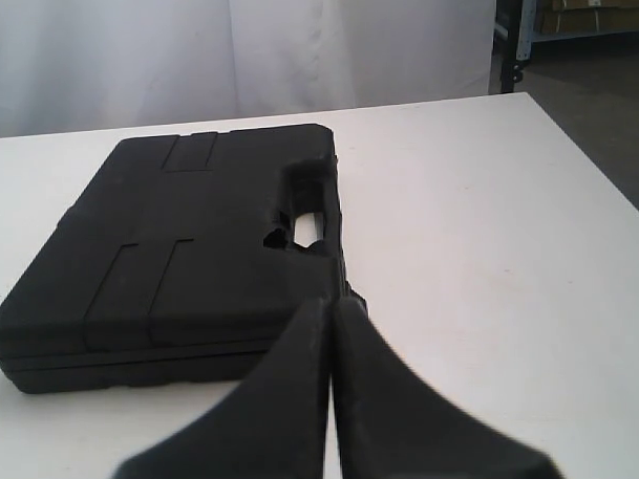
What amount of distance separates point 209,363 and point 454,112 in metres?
0.47

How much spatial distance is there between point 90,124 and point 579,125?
229.7 centimetres

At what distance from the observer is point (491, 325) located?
1.164ft

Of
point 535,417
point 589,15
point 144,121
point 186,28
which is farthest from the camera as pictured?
point 589,15

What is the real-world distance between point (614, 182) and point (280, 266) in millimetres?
2054

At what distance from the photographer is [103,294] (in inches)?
12.86

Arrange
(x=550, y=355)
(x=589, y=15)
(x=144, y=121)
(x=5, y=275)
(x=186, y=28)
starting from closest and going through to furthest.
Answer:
(x=550, y=355) → (x=5, y=275) → (x=186, y=28) → (x=144, y=121) → (x=589, y=15)

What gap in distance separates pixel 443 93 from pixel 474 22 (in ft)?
0.36

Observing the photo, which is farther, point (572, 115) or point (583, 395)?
point (572, 115)

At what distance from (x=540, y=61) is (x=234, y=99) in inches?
117.83

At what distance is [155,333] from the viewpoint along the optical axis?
1.019 feet

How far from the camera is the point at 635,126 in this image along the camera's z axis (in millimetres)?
2376

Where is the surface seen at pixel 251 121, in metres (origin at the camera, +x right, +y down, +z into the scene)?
(-0.091, -0.159, 0.689)

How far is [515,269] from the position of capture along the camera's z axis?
39.9cm

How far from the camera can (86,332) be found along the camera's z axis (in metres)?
0.31

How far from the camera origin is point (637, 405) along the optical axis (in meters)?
0.30

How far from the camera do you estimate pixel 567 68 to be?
3053mm

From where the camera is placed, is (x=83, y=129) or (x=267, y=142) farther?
(x=83, y=129)

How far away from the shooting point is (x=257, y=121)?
68.8cm

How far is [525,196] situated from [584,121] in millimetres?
2324

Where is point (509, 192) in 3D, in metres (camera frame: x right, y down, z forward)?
(0.179, -0.045, 0.488)

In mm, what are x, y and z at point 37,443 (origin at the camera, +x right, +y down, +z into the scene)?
(-165, 120, 311)

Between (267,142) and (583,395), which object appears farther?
(267,142)
